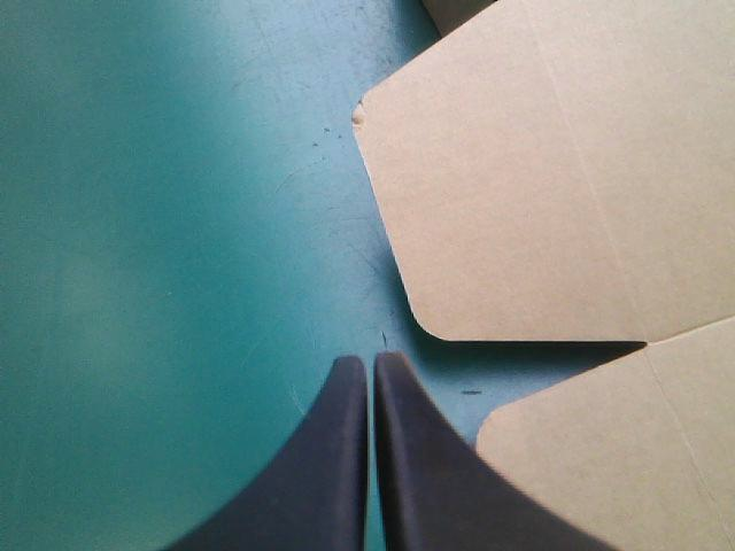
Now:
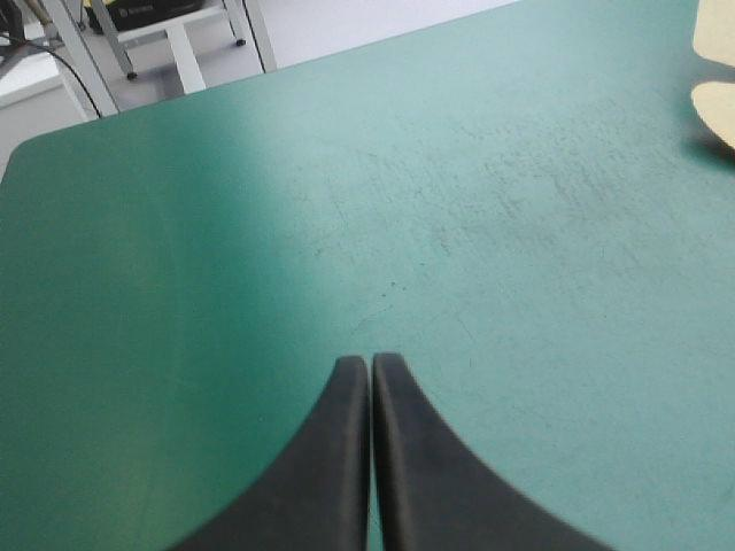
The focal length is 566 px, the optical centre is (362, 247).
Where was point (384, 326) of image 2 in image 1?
[314, 183]
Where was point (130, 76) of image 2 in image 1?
out of view
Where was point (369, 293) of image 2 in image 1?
[297, 141]
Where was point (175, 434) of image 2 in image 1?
[67, 311]
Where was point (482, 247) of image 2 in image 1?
hidden
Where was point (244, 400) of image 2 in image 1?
[148, 271]
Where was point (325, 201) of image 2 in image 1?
[243, 16]
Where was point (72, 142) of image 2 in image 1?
out of view
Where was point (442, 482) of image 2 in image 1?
on the gripper
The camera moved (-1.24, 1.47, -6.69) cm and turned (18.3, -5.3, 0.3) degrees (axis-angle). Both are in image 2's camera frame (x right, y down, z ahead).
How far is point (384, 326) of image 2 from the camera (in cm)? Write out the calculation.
In image 1: (314, 183)
Lens distortion: small
With the camera's turn undone = (314, 183) rotated by (-18.3, 5.3, -0.3) degrees = (367, 366)
Disparity in y = 366 - 326 = 40 px
Pixels from centre = 366 - 247 = 119 px
Depth = (focal length * move down - pixels from centre * move ahead) / disparity = (566 * 1.47 - 119 * (-6.69)) / 40 = (832.02 - (-796.11)) / 40 = 1628.13 / 40 = 40.7 cm
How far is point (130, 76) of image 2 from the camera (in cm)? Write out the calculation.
In image 1: out of view, so can't triangulate
Estimated depth ≈ 231.8 cm
